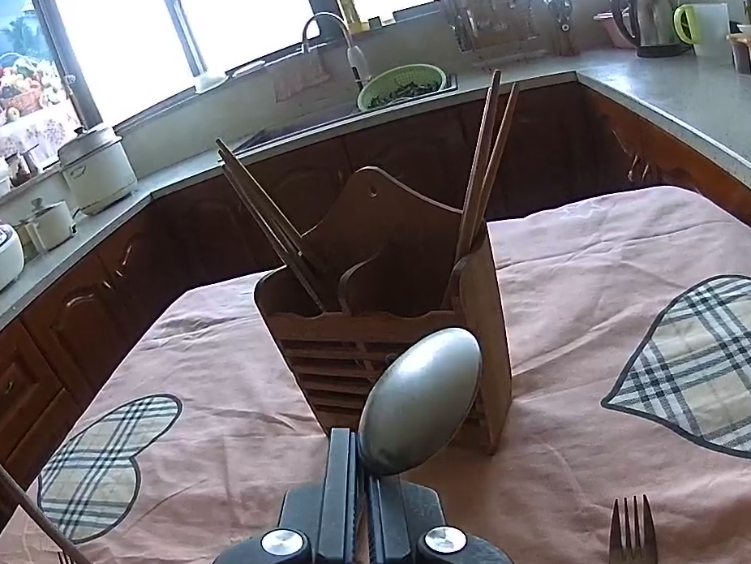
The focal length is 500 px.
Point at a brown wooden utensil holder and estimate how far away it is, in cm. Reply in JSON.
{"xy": [336, 355], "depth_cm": 33.4}
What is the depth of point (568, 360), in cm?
36.8
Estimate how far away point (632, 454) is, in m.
0.275
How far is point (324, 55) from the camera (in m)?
1.769
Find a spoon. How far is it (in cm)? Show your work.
Location: (422, 399)
Edges: (372, 473), (467, 331)
Size in pixels = sqrt((467 - 372)^2 + (473 - 331)^2) = 171 px
Physical size: about 3.8 cm
Distance = focal length * physical size / size in pixels = 500 * 3.8 / 171 = 11.1 cm
